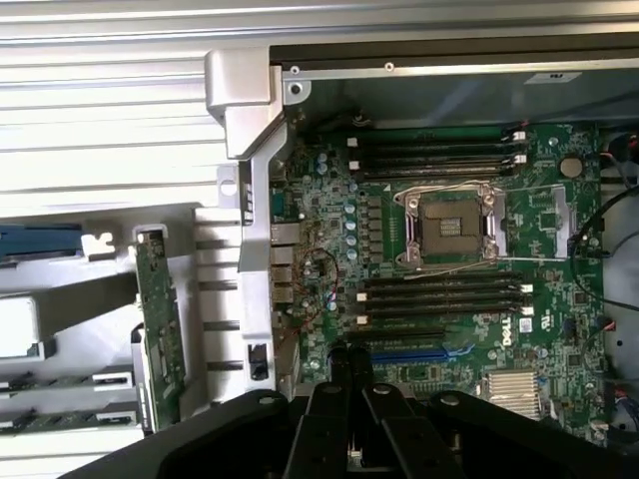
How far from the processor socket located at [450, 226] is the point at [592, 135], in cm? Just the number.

15.6

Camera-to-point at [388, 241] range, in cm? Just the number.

35.9

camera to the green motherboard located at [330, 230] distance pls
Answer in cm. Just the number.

35.9

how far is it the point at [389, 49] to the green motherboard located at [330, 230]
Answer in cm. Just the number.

17.9

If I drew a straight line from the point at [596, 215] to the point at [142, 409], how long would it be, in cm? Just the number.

40.8

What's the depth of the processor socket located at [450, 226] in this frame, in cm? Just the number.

35.8

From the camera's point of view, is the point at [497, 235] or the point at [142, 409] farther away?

point at [497, 235]

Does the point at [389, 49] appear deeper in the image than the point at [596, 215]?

no

